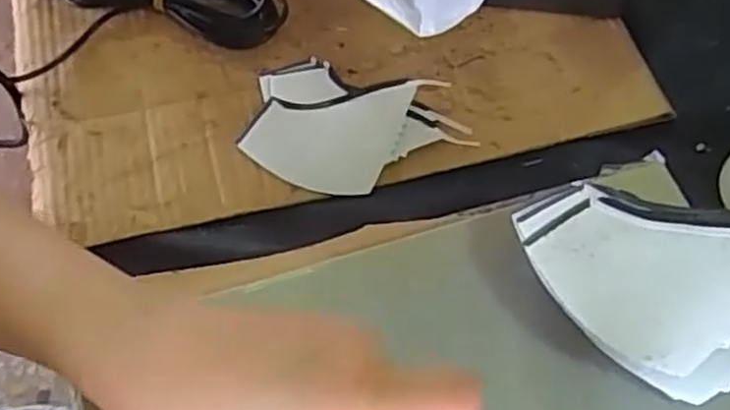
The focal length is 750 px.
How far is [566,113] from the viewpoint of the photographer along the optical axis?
1.419 ft

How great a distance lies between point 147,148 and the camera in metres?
0.419

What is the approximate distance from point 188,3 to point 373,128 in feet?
0.467

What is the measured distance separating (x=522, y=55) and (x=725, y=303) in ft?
0.723

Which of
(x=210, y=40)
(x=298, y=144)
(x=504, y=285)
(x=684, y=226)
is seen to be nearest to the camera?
(x=684, y=226)

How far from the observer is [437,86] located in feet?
1.439

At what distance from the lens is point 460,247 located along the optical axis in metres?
0.349

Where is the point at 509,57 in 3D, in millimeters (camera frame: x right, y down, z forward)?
(88, -90, 455)

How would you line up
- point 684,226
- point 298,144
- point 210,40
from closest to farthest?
point 684,226, point 298,144, point 210,40

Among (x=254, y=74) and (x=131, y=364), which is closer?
(x=131, y=364)

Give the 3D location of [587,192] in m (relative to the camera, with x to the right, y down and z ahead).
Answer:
(0.094, -0.005, 0.313)

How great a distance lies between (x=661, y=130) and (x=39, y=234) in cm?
33.5

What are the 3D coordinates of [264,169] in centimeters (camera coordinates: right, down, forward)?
(-5.4, -1.9, 41.3)

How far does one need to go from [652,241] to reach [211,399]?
0.591 ft

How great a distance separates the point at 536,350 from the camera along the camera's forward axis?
325 millimetres

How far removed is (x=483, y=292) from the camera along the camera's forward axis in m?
0.339

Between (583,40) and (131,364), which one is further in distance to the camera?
(583,40)

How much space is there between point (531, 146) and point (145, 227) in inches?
8.48

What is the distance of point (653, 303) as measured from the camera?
28.8 centimetres

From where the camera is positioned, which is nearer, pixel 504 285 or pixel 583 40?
pixel 504 285

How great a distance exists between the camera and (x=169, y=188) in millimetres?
407

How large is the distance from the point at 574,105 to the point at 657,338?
187mm

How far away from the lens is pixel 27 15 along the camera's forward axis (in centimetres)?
47.0
